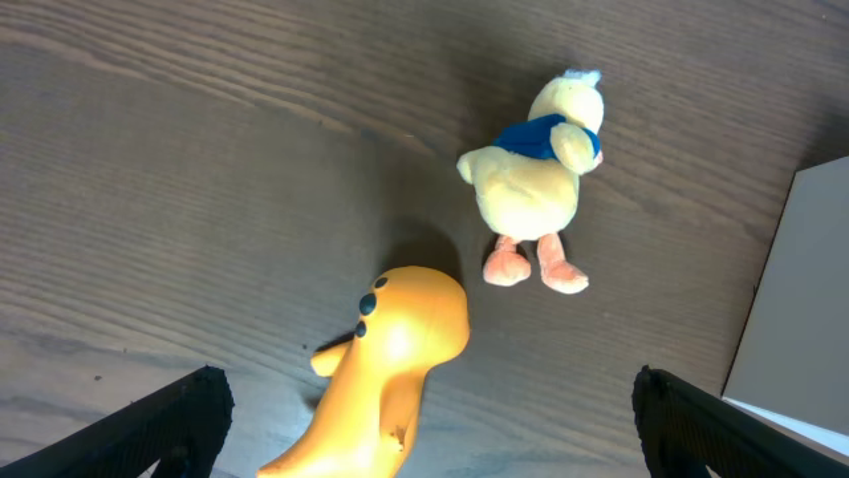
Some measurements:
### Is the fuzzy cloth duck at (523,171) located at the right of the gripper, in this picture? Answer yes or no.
Yes

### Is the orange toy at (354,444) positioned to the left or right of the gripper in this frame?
Left

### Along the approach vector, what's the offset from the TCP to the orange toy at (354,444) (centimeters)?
8.1 centimeters

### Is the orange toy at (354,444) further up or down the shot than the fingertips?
Down

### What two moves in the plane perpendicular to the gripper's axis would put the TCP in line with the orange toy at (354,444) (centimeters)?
3.7 centimeters to the left / 12.0 centimeters down

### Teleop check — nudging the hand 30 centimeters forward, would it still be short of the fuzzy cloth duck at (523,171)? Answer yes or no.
No

